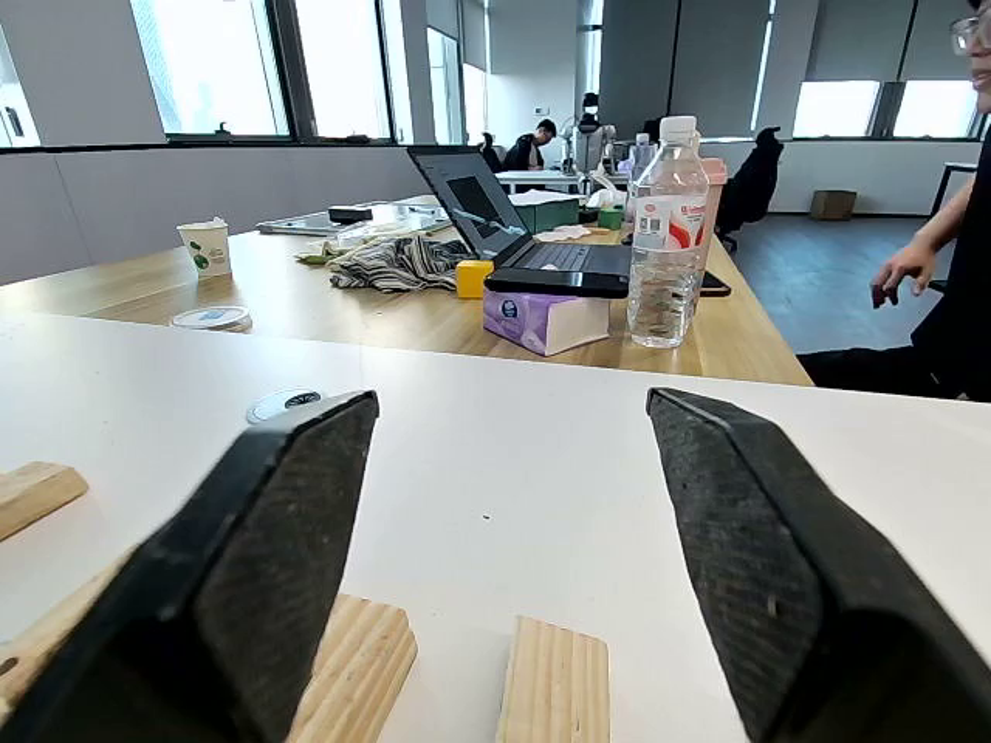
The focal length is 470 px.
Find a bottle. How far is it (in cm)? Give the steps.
Position in the image: (672, 186)
Edges: (663, 347), (674, 118)
Apparent span = √((674 − 663)² + (347 − 118)²) = 229 px
Real span ≈ 22.2 cm
Depth = focal length × real span ÷ apparent span = 470 × 22.2 ÷ 229 = 45.6 cm
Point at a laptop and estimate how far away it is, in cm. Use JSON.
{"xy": [486, 236], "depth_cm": 84.5}
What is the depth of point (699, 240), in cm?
47.7
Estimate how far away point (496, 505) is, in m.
0.280
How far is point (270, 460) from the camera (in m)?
0.064
